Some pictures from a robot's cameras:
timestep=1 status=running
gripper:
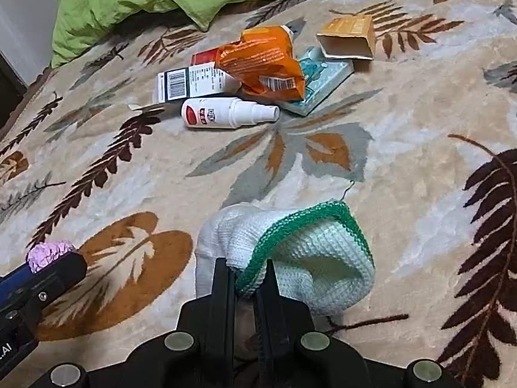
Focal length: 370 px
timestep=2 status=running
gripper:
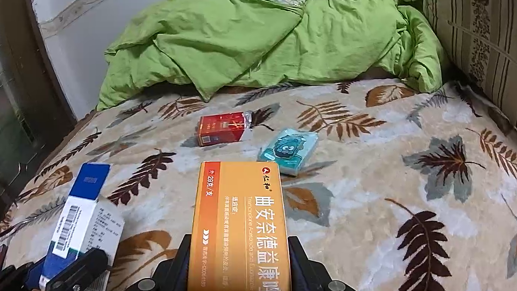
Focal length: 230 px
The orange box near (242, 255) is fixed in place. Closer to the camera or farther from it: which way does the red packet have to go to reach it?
Closer.

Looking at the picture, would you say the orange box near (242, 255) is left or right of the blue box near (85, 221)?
Right.

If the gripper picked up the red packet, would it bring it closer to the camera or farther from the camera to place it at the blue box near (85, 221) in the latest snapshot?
Closer.

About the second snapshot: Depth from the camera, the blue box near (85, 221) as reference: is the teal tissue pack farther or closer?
Farther.

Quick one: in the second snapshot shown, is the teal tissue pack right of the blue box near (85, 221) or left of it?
Right.

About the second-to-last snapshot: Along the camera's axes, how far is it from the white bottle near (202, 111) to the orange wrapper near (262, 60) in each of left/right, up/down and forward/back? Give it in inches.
2.1 inches right, 1.4 inches up, 2.0 inches back.

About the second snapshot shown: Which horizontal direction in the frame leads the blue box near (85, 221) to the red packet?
Right.

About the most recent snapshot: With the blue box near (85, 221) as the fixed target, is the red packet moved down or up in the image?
Down.

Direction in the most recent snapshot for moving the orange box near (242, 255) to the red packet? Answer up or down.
Up.

